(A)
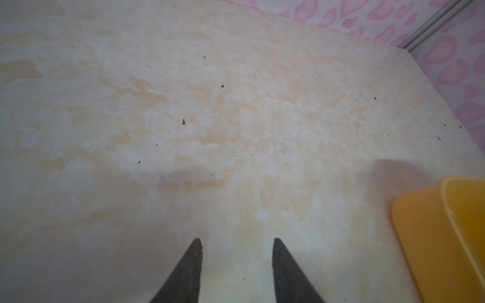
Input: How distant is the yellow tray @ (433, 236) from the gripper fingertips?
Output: 243 millimetres away.
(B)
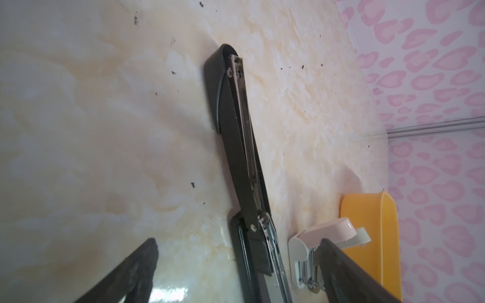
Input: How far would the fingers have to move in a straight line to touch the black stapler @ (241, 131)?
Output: roughly 80 millimetres
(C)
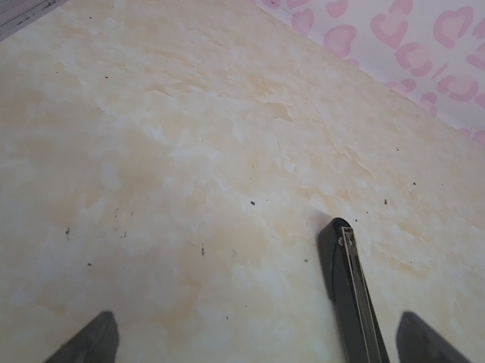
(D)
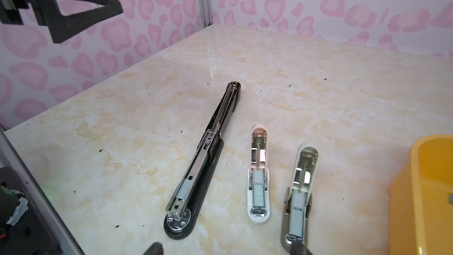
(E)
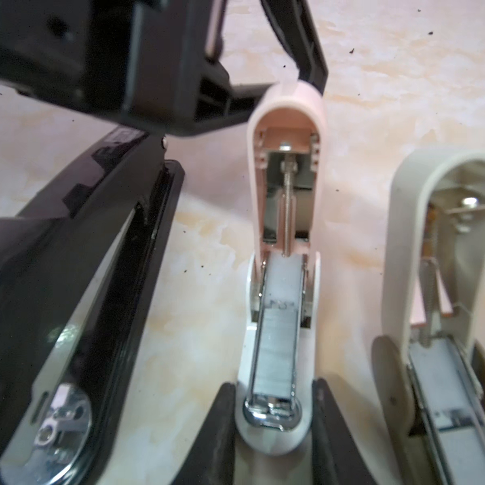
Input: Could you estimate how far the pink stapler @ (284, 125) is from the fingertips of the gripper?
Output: 83 millimetres, roughly.
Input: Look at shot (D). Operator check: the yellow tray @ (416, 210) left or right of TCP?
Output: From what I can see, right.
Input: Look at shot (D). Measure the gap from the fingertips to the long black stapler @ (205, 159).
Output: It measures 166 millimetres.
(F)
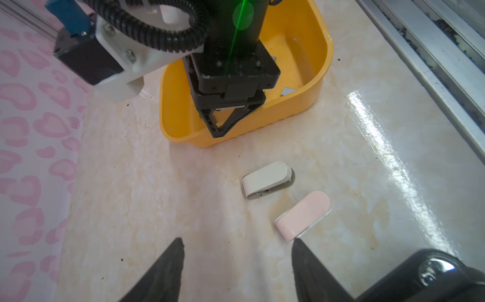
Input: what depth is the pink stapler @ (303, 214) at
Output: 171 millimetres or so.
